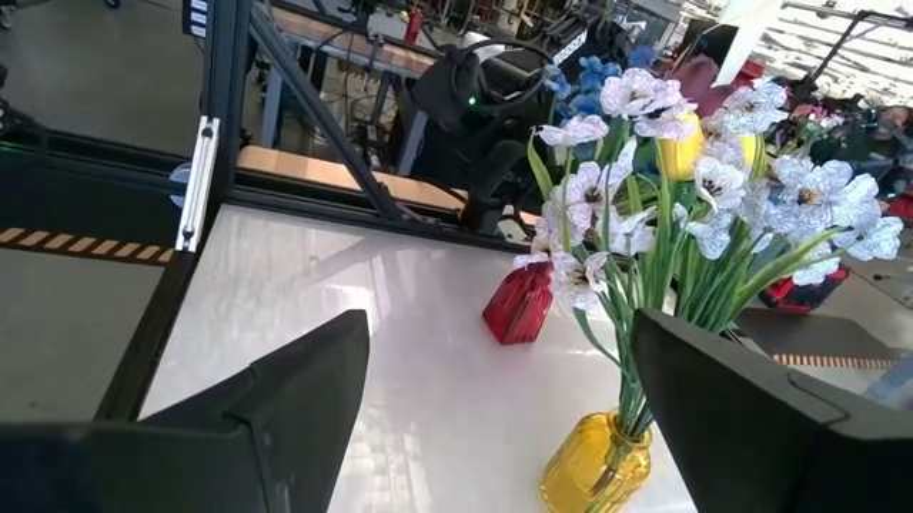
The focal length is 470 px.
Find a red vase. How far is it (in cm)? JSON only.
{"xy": [519, 302], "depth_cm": 51.5}
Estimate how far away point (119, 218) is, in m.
0.57
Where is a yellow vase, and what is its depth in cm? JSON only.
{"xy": [597, 459], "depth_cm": 34.3}
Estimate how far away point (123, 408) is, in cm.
33.1
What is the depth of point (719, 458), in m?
0.08
